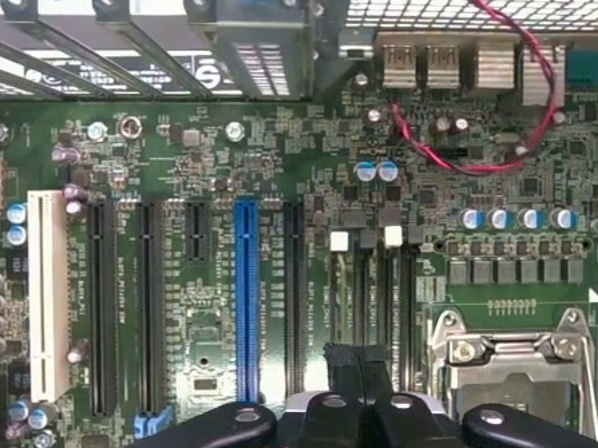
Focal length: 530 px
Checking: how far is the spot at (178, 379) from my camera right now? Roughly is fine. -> about 24 centimetres
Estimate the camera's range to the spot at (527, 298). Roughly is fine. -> about 23 centimetres
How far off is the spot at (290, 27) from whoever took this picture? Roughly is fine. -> about 12 centimetres
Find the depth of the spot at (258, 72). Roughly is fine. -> about 17 centimetres
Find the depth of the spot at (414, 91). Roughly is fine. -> about 22 centimetres
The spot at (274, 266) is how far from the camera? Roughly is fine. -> about 23 centimetres
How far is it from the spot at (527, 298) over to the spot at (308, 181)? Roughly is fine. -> about 11 centimetres
